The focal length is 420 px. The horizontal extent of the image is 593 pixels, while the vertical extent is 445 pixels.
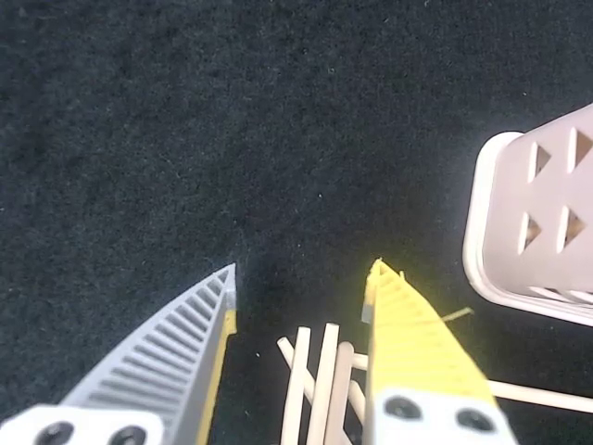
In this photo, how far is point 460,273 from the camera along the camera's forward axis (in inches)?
6.66

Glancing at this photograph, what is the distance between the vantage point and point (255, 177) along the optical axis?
0.517 feet

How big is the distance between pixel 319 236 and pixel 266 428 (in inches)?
2.74

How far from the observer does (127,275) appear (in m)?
0.144

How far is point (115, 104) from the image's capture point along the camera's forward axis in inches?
5.94

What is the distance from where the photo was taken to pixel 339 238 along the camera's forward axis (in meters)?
0.161

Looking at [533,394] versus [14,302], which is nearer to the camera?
[14,302]

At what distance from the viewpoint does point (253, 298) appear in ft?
0.496

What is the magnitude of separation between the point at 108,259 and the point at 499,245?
0.140 metres

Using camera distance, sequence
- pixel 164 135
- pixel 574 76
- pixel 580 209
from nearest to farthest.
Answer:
pixel 580 209 < pixel 164 135 < pixel 574 76

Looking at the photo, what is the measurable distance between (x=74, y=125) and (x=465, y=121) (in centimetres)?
15.3

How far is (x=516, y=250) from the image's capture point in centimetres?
14.7

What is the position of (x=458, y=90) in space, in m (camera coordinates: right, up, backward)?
(0.073, 0.054, -0.181)

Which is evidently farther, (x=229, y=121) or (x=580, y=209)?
(x=229, y=121)

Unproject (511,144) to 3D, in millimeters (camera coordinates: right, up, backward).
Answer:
(88, 28, -165)

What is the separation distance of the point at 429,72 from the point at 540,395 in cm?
13.9

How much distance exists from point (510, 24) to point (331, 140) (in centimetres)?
10.5

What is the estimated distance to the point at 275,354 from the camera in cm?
15.0

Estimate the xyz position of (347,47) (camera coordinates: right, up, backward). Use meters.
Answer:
(0.025, 0.069, -0.173)

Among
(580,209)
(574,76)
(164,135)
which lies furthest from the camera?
(574,76)

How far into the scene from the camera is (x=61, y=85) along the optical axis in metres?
0.148

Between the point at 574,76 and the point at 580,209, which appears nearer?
the point at 580,209

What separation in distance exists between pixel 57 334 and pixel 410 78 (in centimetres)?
16.3
